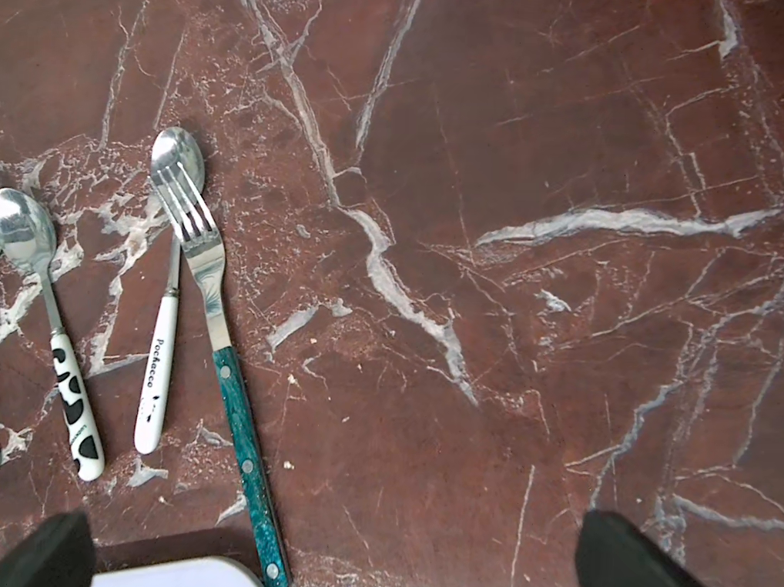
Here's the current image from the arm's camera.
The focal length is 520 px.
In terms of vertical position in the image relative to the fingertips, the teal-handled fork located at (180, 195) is further up.
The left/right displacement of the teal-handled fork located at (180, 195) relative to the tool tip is 0.09 m left.
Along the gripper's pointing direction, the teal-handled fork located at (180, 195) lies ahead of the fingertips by 0.22 m.
